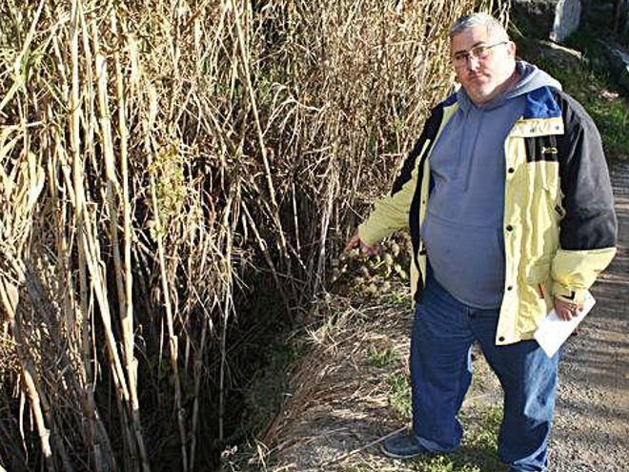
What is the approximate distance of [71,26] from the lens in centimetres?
248

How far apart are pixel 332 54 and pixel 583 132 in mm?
1799

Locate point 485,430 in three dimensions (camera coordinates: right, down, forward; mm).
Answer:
(688, 782, 3283)

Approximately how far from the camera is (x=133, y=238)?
3146 mm

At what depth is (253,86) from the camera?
12.4 feet

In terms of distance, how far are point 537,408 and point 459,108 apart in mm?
1031

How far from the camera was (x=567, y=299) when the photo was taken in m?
2.45

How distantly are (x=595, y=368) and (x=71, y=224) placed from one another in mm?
2452

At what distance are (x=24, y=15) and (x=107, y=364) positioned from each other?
1.58m

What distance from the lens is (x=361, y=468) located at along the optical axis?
3.10 metres

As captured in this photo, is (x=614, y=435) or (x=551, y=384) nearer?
(x=551, y=384)

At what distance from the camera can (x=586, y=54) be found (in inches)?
418

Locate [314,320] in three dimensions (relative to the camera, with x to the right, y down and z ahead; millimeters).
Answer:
(-2, 419, 4020)

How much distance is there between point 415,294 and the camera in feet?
9.46

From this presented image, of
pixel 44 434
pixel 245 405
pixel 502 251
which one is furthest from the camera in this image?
pixel 245 405

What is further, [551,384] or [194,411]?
[194,411]

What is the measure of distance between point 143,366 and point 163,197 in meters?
0.89

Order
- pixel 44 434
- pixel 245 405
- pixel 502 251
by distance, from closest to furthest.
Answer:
pixel 502 251 < pixel 44 434 < pixel 245 405

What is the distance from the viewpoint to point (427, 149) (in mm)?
2722

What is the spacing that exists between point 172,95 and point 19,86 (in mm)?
832

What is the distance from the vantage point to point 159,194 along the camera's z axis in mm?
3104

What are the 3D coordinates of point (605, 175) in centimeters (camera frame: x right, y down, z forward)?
(85, -18, 239)

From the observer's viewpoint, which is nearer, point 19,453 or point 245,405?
point 19,453
